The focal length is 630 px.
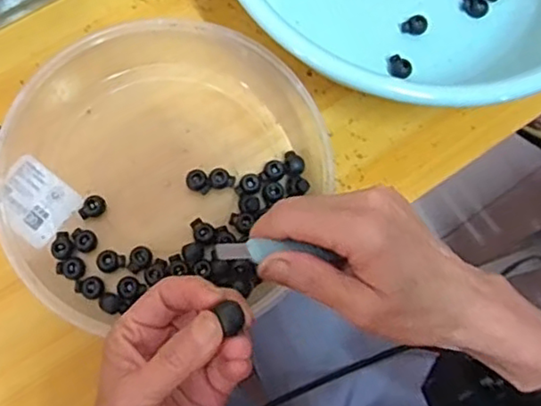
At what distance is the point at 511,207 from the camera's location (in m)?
1.03

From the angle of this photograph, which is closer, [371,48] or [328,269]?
[328,269]

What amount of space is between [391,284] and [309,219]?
4.9 centimetres

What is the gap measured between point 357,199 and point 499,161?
0.80 m

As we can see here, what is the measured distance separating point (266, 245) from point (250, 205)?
14.5 cm

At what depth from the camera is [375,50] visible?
50.9 cm

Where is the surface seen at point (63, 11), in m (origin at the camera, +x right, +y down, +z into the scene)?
(-0.168, -0.155, 0.490)

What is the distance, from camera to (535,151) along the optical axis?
1.06 m

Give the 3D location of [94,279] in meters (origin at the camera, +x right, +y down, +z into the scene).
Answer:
(-0.122, 0.052, 0.433)

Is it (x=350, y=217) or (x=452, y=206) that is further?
(x=452, y=206)

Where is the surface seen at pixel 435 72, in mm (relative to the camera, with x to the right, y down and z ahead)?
(127, -102, 498)

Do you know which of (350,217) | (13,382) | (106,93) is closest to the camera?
(350,217)

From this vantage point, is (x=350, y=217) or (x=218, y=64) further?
(x=218, y=64)

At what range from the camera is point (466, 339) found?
32.3cm

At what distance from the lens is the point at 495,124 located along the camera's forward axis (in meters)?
0.50

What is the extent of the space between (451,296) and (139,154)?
24.8 centimetres

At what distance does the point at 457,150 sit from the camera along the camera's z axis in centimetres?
50.2

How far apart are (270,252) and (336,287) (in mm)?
36

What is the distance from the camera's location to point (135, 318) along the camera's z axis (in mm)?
320

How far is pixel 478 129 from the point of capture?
0.50m

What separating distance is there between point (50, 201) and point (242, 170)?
0.14 m

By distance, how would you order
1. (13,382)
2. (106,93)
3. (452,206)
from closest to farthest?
1. (13,382)
2. (106,93)
3. (452,206)

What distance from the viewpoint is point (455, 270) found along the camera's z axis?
327mm
